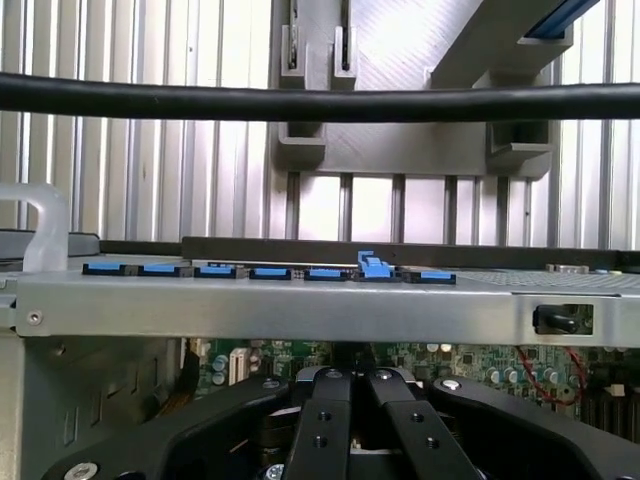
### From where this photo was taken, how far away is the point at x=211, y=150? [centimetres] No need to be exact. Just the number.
31

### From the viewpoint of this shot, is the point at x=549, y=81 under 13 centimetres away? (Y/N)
N

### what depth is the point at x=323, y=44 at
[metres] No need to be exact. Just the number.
0.30

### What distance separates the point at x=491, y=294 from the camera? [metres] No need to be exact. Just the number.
0.13

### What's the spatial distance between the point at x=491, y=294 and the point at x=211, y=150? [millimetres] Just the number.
244

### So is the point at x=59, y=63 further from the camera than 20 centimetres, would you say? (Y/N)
Y

